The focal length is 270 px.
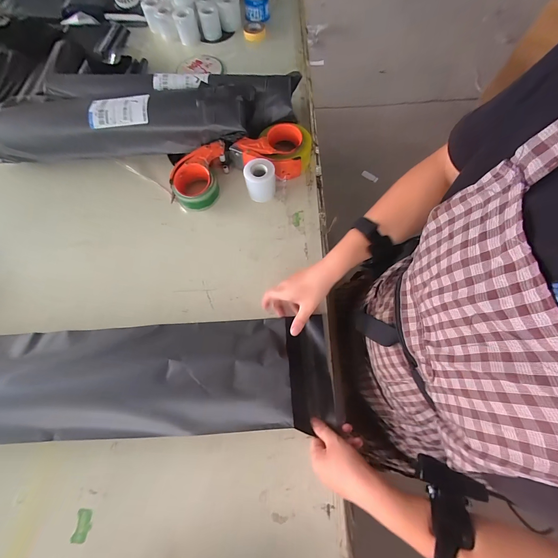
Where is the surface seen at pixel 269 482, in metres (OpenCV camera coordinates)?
(-0.015, 0.312, 0.415)

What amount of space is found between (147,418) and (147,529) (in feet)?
0.524

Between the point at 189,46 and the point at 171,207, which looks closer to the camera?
the point at 171,207

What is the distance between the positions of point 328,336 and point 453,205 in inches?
12.26

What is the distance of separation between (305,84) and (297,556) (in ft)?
3.318

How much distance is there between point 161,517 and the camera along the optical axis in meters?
0.402

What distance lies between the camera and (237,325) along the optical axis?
49.6cm

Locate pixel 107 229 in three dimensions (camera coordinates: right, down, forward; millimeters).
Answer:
(-377, -111, 579)

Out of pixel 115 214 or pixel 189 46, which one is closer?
pixel 115 214

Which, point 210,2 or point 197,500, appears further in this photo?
point 210,2

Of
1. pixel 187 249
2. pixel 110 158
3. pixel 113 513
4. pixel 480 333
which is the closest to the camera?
pixel 480 333

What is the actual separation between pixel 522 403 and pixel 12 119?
989 millimetres

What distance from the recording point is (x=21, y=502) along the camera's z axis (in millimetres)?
408

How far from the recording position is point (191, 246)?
56.3 centimetres

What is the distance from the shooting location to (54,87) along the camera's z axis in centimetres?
64.2

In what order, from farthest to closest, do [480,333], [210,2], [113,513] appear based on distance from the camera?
1. [210,2]
2. [113,513]
3. [480,333]

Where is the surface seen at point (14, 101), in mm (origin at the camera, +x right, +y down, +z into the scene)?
(-633, -424, 619)

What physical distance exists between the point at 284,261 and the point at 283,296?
119 millimetres

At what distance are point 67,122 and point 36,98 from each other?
0.136 metres

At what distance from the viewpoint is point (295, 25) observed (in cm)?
84.7

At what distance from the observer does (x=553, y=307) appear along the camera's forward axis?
6.58 inches

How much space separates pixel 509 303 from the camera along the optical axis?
0.192m

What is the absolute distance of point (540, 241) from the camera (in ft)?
0.588
